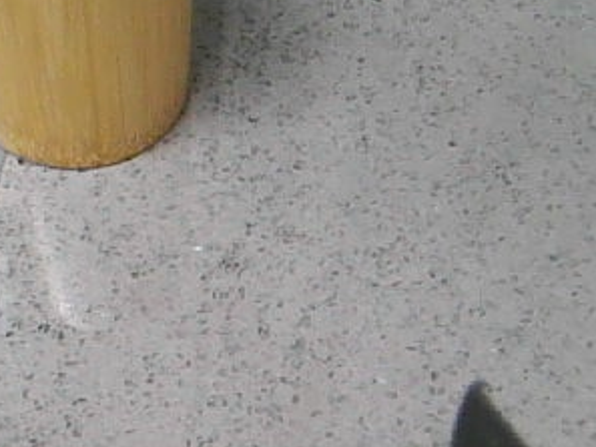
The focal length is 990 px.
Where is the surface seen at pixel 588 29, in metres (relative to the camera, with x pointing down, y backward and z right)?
(-0.073, -0.395, 0.108)

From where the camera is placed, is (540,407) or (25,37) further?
(540,407)

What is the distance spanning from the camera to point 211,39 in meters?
0.375

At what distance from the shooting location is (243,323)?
311mm

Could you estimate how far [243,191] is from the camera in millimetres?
339

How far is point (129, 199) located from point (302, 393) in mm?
89

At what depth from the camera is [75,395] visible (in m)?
0.292

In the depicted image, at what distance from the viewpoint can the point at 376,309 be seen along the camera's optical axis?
1.046 feet

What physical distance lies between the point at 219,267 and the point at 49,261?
0.056 meters

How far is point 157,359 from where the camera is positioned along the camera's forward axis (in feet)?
0.988

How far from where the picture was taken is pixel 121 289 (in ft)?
1.027

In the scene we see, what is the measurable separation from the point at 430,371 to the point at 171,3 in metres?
0.137

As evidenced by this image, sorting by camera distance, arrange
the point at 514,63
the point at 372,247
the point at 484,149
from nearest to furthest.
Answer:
the point at 372,247
the point at 484,149
the point at 514,63

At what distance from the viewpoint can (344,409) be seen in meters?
0.300

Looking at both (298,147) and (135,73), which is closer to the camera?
(135,73)

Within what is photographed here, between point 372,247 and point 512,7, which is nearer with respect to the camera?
point 372,247

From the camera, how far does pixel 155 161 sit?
0.342 metres

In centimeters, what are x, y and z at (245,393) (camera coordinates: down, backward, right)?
(5.1, -29.8, -1.6)

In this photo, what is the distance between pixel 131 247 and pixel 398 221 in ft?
0.294

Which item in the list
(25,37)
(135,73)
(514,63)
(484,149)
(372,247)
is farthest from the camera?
(514,63)

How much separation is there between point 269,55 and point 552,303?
0.134 meters

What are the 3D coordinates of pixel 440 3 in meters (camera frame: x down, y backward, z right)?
(-0.085, -0.397, 0.054)

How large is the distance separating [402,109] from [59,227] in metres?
0.131
